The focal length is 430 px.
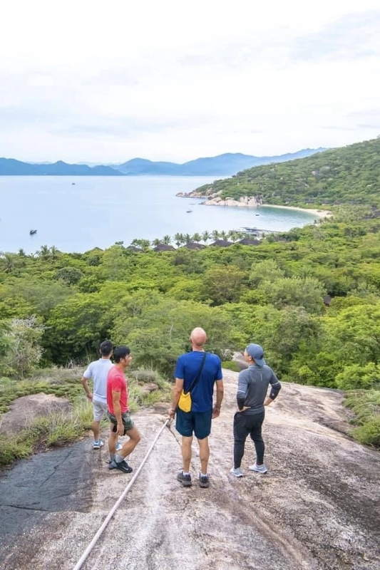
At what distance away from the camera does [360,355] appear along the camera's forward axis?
644 inches

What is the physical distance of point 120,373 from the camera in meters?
4.86

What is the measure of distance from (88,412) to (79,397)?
54.8 inches

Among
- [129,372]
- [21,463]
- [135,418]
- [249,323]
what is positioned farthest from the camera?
[249,323]

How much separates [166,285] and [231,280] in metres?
6.50

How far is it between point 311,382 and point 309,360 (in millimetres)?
1125

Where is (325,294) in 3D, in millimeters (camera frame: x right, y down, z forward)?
(13013, 925, 41031)

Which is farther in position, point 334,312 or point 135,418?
point 334,312

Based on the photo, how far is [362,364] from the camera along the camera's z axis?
16.1 meters

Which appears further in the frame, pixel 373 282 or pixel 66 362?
pixel 373 282

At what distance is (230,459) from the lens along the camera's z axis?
595cm

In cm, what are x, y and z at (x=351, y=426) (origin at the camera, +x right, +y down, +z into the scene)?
(335, 294, 888)

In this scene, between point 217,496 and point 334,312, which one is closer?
point 217,496

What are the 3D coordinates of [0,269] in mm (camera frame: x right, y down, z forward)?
(-24947, -2016, 56188)

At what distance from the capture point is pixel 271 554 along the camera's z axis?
3.91 m

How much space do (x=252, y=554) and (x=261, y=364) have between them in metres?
1.87

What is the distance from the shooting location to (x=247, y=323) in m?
25.0

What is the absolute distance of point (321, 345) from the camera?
1878 cm

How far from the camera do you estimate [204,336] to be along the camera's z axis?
4543 mm

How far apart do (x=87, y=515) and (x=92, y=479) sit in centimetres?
75

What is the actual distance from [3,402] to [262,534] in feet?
18.7

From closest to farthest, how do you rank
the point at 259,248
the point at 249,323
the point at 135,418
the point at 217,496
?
1. the point at 217,496
2. the point at 135,418
3. the point at 249,323
4. the point at 259,248

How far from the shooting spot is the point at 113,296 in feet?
103
